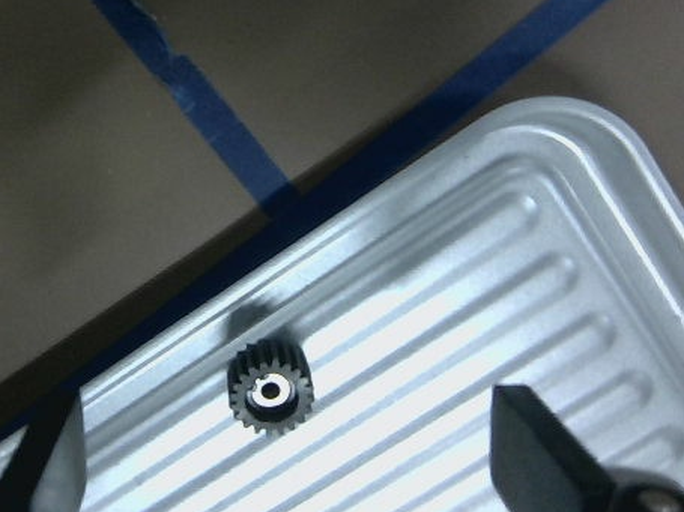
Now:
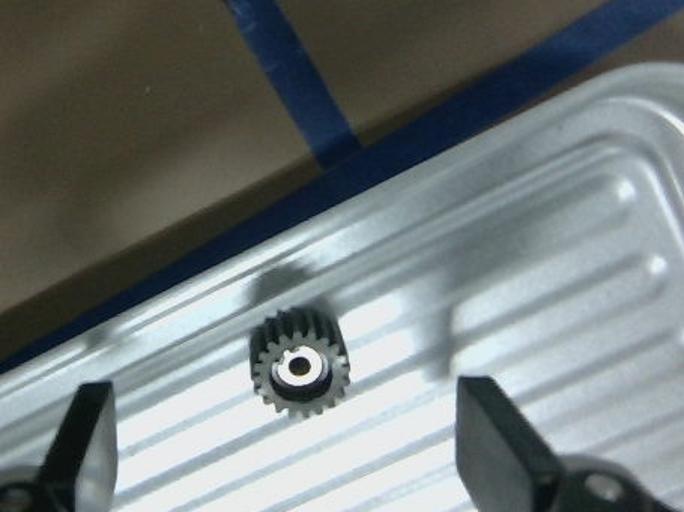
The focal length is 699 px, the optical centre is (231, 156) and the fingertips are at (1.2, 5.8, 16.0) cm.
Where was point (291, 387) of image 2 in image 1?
[266, 409]
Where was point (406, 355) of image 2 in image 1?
[362, 367]
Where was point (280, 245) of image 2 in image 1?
[244, 286]
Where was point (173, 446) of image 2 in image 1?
[173, 472]
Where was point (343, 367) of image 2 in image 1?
[307, 387]
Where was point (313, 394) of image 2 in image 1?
[284, 413]
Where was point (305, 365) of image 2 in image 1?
[275, 389]
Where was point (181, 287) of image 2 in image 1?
[165, 333]
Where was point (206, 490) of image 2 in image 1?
[207, 506]
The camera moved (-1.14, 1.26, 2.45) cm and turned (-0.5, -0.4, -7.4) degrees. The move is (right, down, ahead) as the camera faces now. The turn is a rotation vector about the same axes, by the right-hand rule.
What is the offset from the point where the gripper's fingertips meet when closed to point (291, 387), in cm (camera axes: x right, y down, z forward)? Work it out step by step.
Same point in image 1: (266, 409)
Lens distortion: small
Corrected for the turn = (266, 409) rotated by (0.5, 0.4, 7.4) degrees = (238, 405)
Parallax in x = 238 - 291 = -53 px
Pixels from centre = 238 - 231 = 7 px
Depth = (focal length * move right - pixels from centre * move ahead) / parallax = (699 * (-1.14) - 7 * 2.45) / (-53) = (-796.86 - 17.15) / (-53) = -814.01 / (-53) = 15.4 cm
Right of the camera = (x - centre x) * depth / focal length = (291 - 231) * 15.4 / 699 = 1.3 cm
Down from the camera = (y - centre y) * depth / focal length = (387 - 156) * 15.4 / 699 = 5.1 cm
From the fingertips = (right, down, depth) - fingertips = (1.3, 5.1, 15.4) - (1.2, 5.8, 16.0) = (0.1, -0.7, -0.6) cm
Between the fingers? yes
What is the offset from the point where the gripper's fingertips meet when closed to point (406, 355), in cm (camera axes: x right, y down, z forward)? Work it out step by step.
Same point in image 1: (362, 367)
Lens distortion: small
Corrected for the turn = (362, 367) rotated by (0.5, 0.4, 7.4) degrees = (339, 376)
Parallax in x = 339 - 406 = -67 px
Pixels from centre = 339 - 231 = 108 px
Depth = (focal length * move right - pixels from centre * move ahead) / parallax = (699 * (-1.14) - 108 * 2.45) / (-67) = (-796.86 - 264.6) / (-67) = -1061.46 / (-67) = 15.8 cm
Right of the camera = (x - centre x) * depth / focal length = (406 - 231) * 15.8 / 699 = 4.0 cm
Down from the camera = (y - centre y) * depth / focal length = (355 - 156) * 15.8 / 699 = 4.5 cm
From the fingertips = (right, down, depth) - fingertips = (4.0, 4.5, 15.8) - (1.2, 5.8, 16.0) = (2.8, -1.3, -0.2) cm
Between the fingers? maybe
